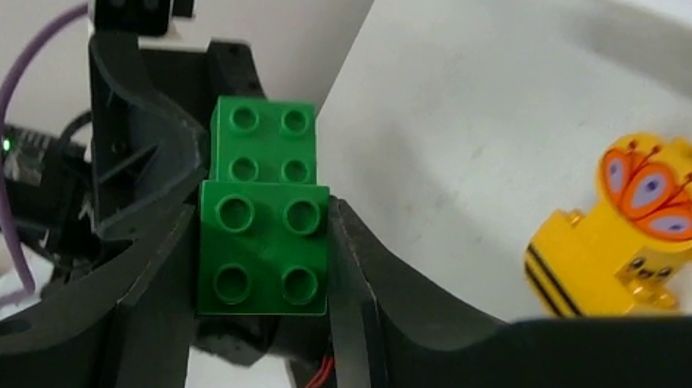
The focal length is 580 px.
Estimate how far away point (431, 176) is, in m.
0.448
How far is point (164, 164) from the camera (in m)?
0.220
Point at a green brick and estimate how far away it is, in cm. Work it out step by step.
Position in the image: (263, 230)
Edge pixels: (261, 314), (264, 183)
Span in pixels = √((264 - 261)² + (314 - 183)²) = 131 px
True span ≈ 3.1 cm
Distance from the camera = focal length × true span / span in pixels = 580 × 3.1 / 131 = 13.7 cm
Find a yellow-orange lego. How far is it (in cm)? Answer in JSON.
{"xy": [673, 207], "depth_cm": 23.7}
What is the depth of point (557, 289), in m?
0.277
